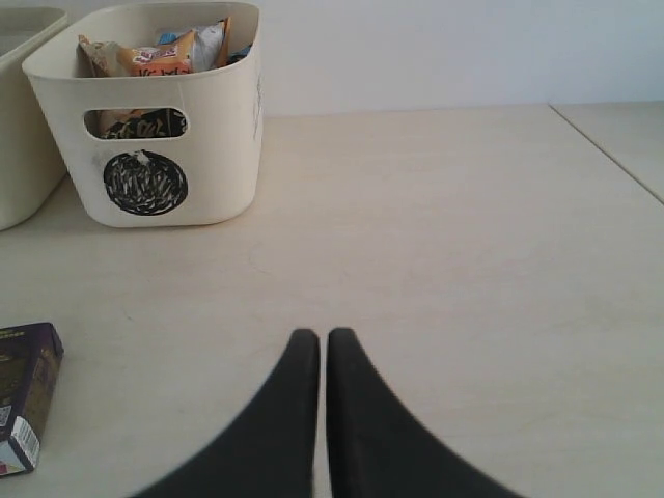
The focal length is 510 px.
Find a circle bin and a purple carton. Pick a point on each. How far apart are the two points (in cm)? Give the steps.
Circle bin: at (223, 136), depth ≈ 41.4 cm
Purple carton: at (23, 398), depth ≈ 27.9 cm
Difference across the image ≈ 18.5 cm
Depth difference = 41.4 - 27.9 = 13.5 cm
Straight-line distance = sqrt(difference across the image^2 + depth difference^2) = sqrt(18.5^2 + 13.5^2) = 22.9 cm
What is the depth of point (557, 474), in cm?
27.3
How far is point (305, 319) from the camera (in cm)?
36.7
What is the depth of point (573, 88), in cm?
67.6
